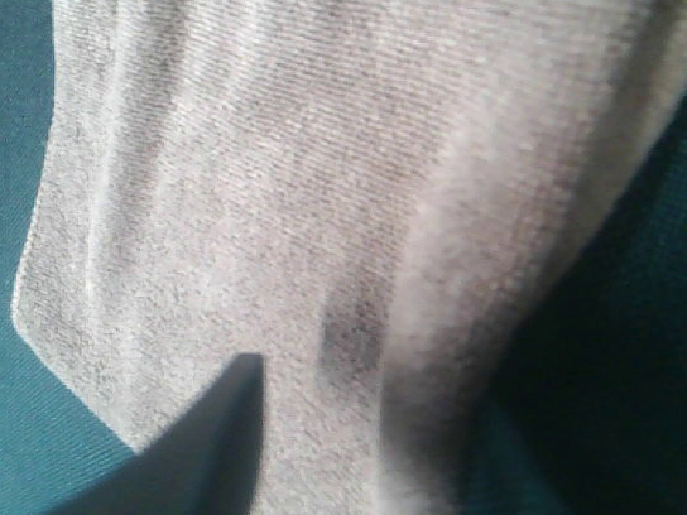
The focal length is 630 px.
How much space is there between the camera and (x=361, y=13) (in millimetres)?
106

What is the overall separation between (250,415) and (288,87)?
0.061 meters

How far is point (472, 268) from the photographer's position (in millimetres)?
98

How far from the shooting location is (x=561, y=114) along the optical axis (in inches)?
3.46

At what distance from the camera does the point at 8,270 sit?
9.48 inches

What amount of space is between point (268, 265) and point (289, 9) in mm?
51

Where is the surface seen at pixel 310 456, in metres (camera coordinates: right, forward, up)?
(-0.007, 0.133, -0.041)

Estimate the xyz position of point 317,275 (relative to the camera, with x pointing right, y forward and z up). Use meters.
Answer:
(-0.005, 0.125, -0.004)

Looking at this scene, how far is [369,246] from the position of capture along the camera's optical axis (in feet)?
0.375

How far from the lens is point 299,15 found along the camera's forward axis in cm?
11.4

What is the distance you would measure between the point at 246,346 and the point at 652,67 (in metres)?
0.098

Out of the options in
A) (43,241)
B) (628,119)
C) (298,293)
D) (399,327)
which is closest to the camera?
(628,119)

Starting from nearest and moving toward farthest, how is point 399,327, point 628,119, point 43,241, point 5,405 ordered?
point 628,119
point 399,327
point 43,241
point 5,405

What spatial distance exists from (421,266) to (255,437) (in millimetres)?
45

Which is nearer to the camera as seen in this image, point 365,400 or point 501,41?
point 501,41

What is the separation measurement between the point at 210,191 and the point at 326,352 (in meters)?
0.046

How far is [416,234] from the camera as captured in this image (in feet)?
0.352

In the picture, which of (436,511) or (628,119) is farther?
(436,511)

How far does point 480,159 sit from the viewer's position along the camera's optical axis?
97mm

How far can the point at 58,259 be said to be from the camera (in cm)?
20.1

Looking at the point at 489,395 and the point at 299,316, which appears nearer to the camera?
the point at 489,395

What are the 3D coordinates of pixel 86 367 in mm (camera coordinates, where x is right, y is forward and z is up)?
(-78, 197, -33)

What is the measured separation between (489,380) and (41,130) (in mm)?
166
